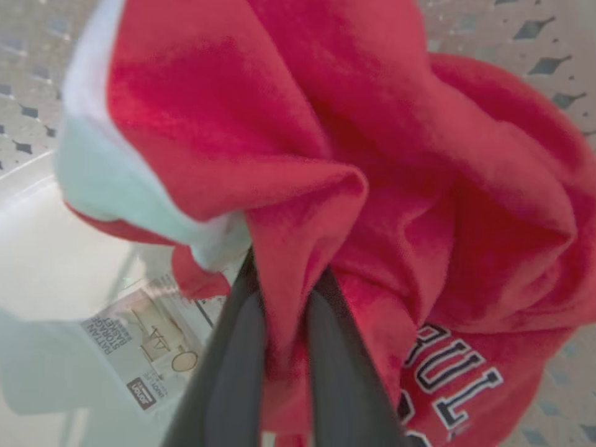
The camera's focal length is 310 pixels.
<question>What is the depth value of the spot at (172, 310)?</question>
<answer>156 mm</answer>
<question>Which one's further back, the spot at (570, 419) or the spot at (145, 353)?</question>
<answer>the spot at (145, 353)</answer>
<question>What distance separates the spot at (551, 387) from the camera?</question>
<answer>132 mm</answer>
